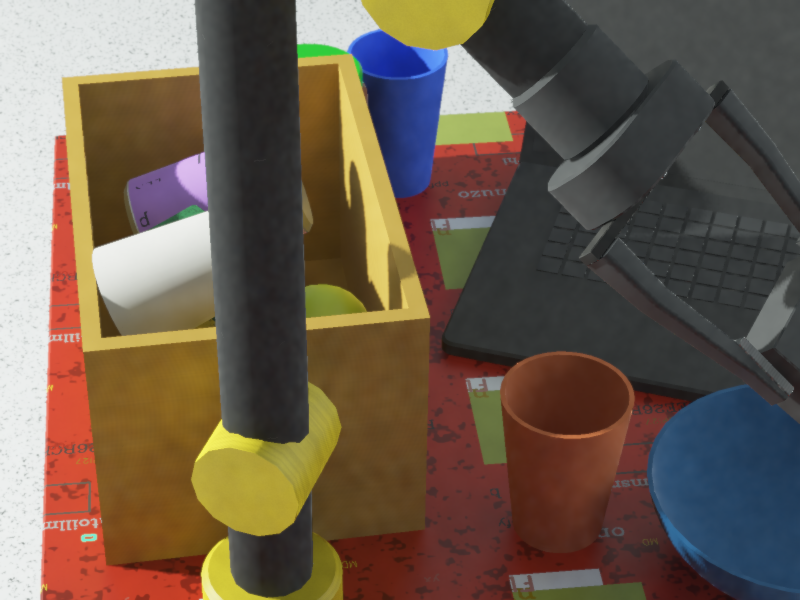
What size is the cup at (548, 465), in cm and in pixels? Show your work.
True size ~ 12.4 cm
Opposite edges: (528, 543), (578, 353)
Size in pixels = sqrt((578 - 528)**2 + (543 - 353)**2) = 196 px
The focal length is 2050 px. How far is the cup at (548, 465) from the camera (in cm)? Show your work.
Distance from the camera = focal length * true size / size in pixels = 2050 * 12.4 / 196 = 129.7 cm
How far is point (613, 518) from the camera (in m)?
1.301
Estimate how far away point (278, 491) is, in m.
1.123
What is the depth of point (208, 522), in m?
1.256
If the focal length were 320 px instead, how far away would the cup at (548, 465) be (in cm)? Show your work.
Distance from the camera = focal length * true size / size in pixels = 320 * 12.4 / 196 = 20.2 cm
